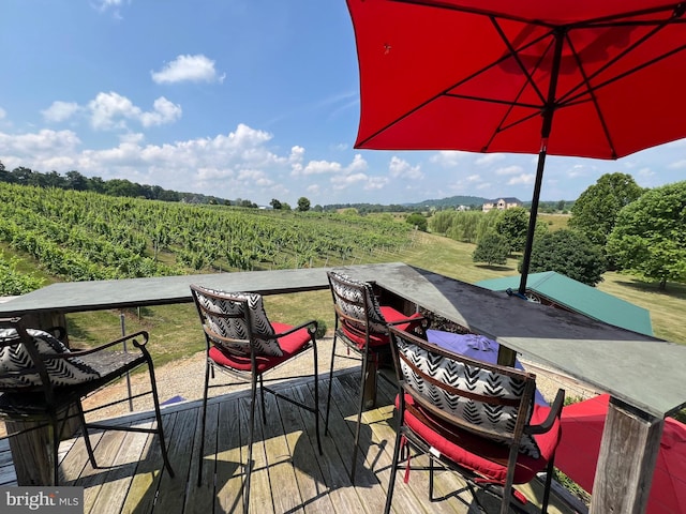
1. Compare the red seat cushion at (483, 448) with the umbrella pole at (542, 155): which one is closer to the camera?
the red seat cushion
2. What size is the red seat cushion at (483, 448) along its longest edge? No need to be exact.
0.5m
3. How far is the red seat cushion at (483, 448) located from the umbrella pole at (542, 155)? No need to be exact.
1.4m
